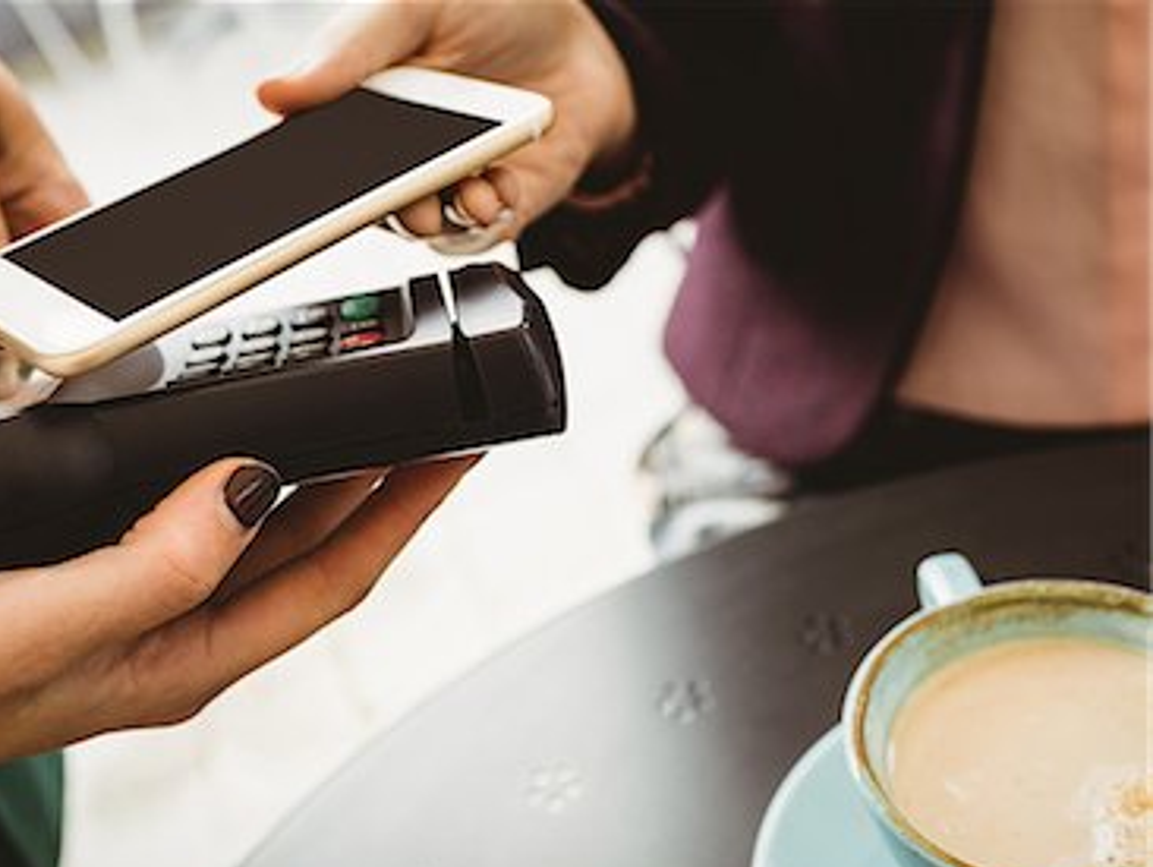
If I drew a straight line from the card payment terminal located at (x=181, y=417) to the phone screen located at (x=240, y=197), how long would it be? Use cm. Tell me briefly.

roughly 6.7 cm

